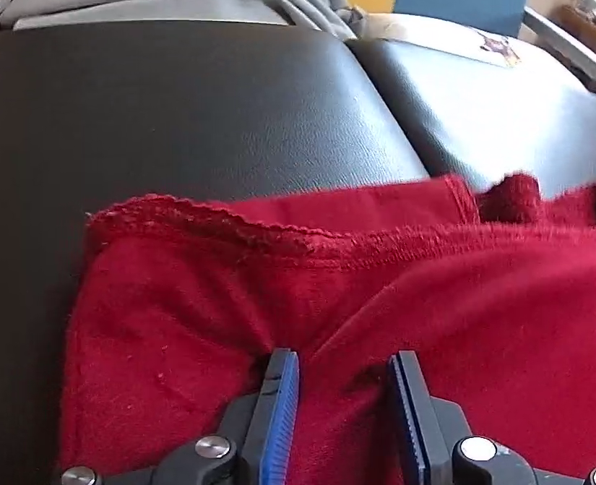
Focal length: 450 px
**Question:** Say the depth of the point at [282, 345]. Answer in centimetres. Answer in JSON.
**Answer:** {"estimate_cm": 13.6}

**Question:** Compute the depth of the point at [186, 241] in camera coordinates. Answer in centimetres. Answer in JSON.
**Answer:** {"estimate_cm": 14.9}

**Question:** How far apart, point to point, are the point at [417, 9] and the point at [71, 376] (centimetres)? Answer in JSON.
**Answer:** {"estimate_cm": 100.4}

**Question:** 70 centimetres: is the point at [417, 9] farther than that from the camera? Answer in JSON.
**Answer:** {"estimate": true}

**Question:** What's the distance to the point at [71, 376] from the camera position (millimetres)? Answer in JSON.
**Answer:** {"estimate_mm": 116}

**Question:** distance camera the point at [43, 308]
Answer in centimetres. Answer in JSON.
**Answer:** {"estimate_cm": 15.5}

